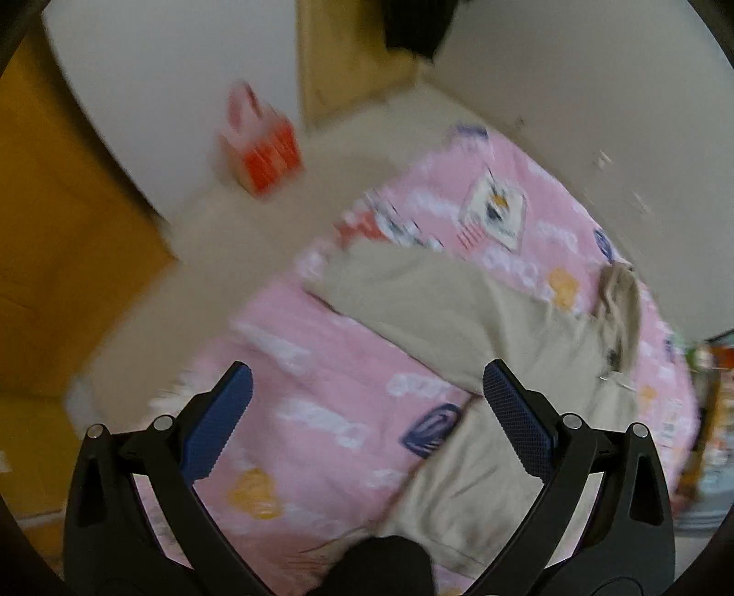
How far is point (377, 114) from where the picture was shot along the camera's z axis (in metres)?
1.496

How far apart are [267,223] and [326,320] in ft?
2.750

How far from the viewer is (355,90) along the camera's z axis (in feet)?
4.323

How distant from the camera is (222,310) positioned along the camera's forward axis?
1.047 m

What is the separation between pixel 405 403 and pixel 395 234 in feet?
1.138

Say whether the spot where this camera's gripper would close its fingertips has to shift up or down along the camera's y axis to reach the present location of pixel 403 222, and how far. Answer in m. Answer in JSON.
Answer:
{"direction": "up", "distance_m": 0.180}

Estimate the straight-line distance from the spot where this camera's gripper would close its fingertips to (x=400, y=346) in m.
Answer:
0.403

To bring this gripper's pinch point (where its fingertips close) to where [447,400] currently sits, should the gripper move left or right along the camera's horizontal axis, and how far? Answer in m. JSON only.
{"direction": "right", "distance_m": 0.152}

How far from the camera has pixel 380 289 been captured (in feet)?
1.812

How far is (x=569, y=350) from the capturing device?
558mm

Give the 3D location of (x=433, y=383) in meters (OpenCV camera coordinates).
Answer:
(0.123, 0.181, 0.506)

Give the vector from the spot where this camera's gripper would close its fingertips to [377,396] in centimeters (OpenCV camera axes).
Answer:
(1.7, 16.4, 36.0)

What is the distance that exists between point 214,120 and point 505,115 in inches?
65.12

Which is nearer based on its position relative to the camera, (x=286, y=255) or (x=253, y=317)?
(x=253, y=317)

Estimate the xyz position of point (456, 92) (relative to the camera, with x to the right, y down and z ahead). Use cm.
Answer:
(60.1, -134.2, 152.0)

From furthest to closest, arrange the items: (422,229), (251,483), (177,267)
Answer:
(177,267)
(422,229)
(251,483)

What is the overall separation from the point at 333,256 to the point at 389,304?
5.89 inches

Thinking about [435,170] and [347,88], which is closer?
[435,170]

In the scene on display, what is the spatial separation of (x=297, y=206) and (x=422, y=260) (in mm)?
846

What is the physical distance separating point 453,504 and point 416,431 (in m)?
0.194

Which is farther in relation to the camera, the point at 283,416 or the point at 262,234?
the point at 262,234

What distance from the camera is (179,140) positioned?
0.789 m

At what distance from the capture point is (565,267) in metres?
0.628

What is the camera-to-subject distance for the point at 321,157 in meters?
1.337

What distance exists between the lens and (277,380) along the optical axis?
1.582 feet

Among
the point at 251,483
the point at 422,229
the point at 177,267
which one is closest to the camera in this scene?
the point at 251,483

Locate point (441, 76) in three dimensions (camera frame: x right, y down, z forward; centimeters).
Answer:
(50.2, -146.0, 148.3)
